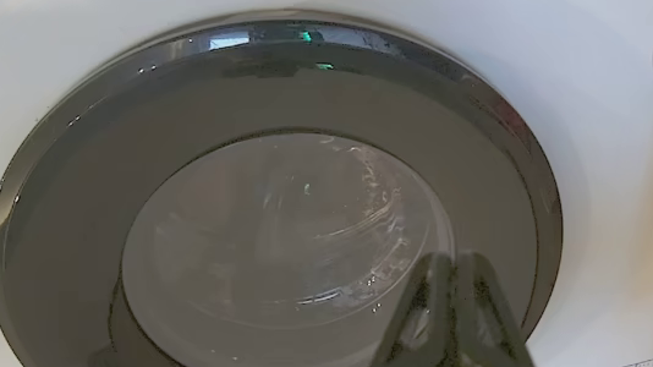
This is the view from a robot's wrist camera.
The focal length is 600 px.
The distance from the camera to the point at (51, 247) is 50.7 centimetres.
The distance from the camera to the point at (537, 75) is 49.3 centimetres.
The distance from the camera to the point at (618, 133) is 53.1 centimetres.
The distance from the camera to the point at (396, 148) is 49.3 centimetres.
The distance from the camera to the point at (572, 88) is 50.2 centimetres.
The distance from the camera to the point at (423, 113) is 46.6 centimetres.
